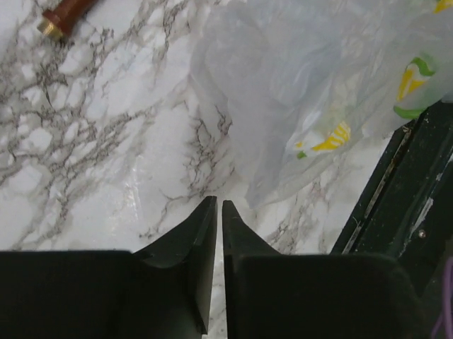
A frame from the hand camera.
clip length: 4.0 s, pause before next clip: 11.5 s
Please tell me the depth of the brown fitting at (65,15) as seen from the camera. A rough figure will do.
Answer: 10 inches.
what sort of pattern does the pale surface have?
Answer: it has grey, branching veins on white, like marble.
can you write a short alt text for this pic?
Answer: a crumpled translucent plastic bag lies on a marbled surface, seen past a dark gripper.
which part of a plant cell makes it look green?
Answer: the chloroplasts
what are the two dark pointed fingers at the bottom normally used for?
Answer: they're used for gripping and picking things up.
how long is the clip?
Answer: 4.0 s
